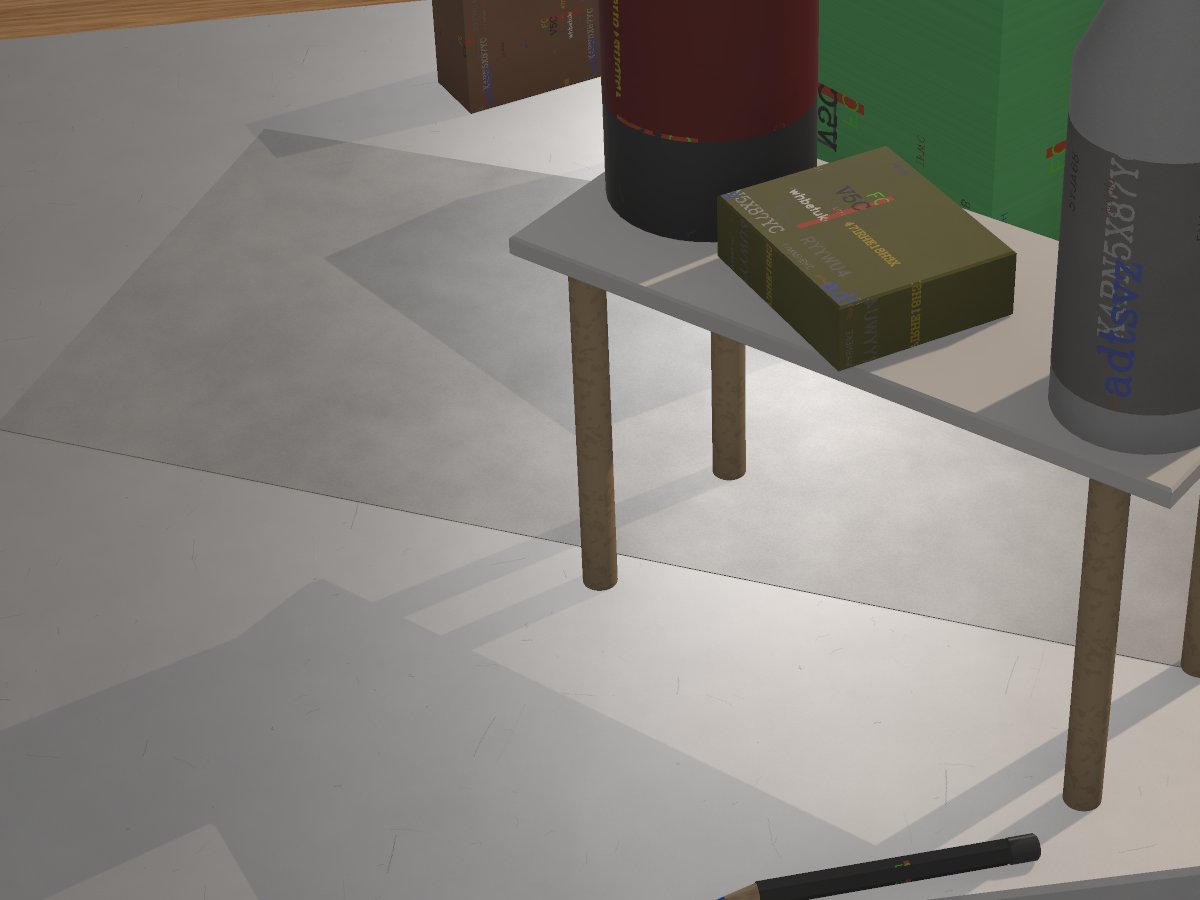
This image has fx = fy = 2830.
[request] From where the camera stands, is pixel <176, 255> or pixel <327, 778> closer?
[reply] pixel <327, 778>
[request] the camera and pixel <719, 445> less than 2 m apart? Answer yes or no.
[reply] yes
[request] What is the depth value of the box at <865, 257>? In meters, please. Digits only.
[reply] 0.930
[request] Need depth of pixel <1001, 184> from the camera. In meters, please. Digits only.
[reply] 1.207
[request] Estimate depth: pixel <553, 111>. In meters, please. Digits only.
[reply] 1.373
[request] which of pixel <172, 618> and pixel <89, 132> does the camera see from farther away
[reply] pixel <89, 132>
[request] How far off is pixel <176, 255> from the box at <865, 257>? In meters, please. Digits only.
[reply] 0.446
